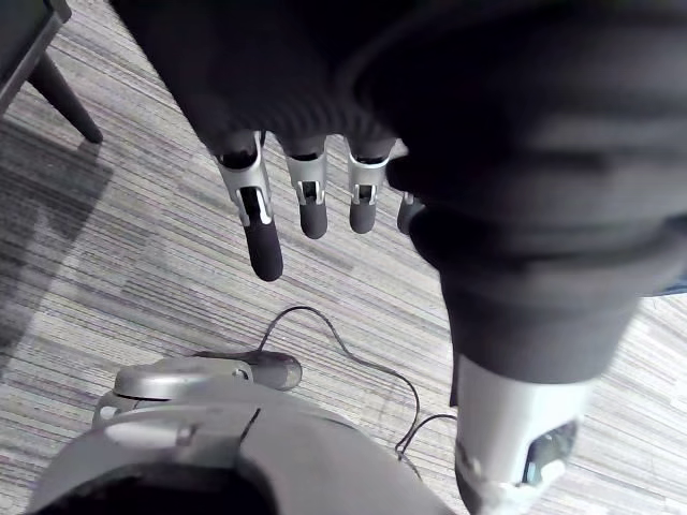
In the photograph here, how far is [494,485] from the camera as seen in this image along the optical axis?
0.083 m

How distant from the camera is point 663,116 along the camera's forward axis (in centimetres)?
4.3

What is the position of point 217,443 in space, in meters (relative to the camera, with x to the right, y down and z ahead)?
(-0.043, 0.056, 0.106)

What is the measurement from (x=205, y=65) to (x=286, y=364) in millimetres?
561

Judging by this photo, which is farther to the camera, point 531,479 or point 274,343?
point 274,343

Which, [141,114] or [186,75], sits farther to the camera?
[141,114]

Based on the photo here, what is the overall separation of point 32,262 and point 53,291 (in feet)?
0.166

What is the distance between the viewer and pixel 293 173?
0.152 m

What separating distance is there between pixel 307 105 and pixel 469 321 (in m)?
0.060

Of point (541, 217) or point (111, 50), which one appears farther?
point (111, 50)

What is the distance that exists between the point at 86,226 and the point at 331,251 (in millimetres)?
388

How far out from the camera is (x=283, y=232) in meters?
0.594

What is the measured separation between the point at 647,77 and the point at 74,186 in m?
0.658

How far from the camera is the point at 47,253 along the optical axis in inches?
19.28

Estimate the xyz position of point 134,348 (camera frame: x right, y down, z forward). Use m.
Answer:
(-0.346, 0.126, 0.523)

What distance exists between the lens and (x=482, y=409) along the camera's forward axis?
0.253ft

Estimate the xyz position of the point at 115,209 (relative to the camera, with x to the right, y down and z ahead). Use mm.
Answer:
(-371, -93, 514)

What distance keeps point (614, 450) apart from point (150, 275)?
1127mm

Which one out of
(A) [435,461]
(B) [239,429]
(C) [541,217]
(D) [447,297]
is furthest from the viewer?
(A) [435,461]

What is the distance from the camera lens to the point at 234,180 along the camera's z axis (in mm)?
127

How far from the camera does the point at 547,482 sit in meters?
0.081

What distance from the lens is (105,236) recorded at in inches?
20.11

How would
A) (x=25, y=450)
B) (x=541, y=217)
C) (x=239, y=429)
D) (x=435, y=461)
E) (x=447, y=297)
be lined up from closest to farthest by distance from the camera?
(x=541, y=217)
(x=447, y=297)
(x=239, y=429)
(x=25, y=450)
(x=435, y=461)
